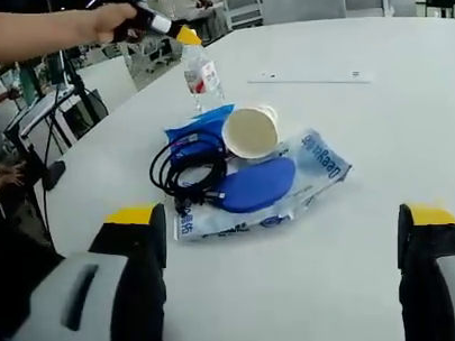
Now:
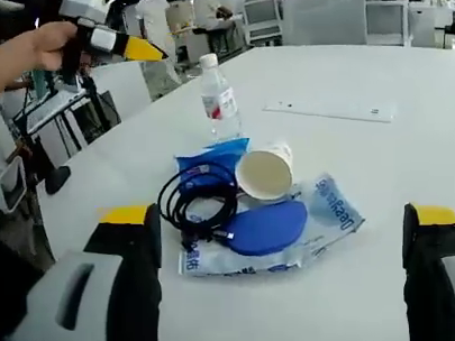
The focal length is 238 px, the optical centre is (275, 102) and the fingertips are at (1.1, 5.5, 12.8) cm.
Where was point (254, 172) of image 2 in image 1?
[240, 131]
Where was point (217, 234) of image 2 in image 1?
[209, 196]
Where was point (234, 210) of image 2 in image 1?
[224, 173]
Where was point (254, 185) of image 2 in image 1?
[241, 145]
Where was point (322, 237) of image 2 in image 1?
[311, 187]
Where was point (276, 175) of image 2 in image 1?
[262, 133]
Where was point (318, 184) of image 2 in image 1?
[304, 139]
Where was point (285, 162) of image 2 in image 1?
[270, 119]
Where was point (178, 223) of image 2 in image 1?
[170, 190]
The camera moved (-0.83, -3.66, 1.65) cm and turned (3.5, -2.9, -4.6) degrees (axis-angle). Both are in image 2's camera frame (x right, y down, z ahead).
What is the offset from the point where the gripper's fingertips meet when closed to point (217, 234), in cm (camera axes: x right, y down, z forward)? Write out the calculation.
In image 1: (209, 196)
Lens distortion: too large to triangulate
Depth by eye ≈ 26.3 cm
Right of the camera ≈ -7.4 cm
Down from the camera ≈ 16.9 cm
Offset = (right, down, depth) − fingertips = (-7.4, 16.9, 26.3) − (1.1, 5.5, 12.8) = (-8.5, 11.4, 13.5) cm
Is that point where the fingertips would close? no
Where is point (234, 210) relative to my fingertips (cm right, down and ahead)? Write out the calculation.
In image 1: (224, 173)
Lens distortion: too large to triangulate
Depth by eye ≈ 30.0 cm
Right of the camera ≈ -5.7 cm
Down from the camera ≈ 14.9 cm
Offset = (right, down, depth) − fingertips = (-5.7, 14.9, 30.0) − (1.1, 5.5, 12.8) = (-6.8, 9.4, 17.2) cm
Is that point where the fingertips would close? no
